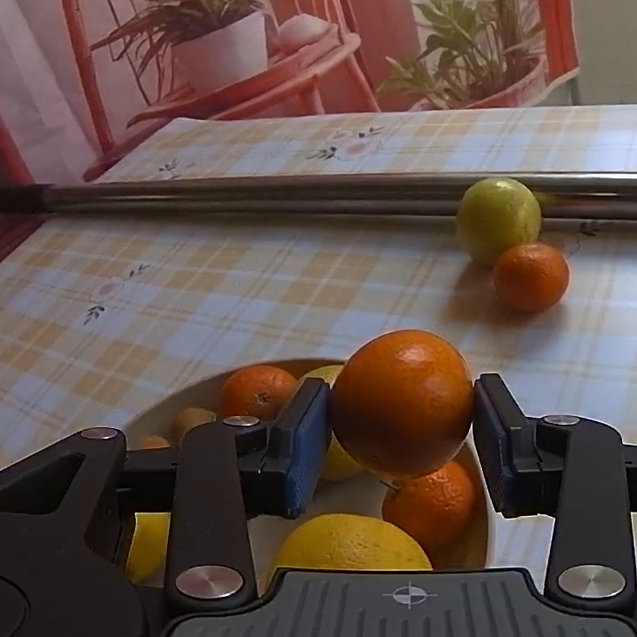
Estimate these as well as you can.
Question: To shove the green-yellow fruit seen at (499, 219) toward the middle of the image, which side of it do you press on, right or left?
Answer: right

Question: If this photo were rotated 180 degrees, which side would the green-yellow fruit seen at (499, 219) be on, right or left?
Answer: left

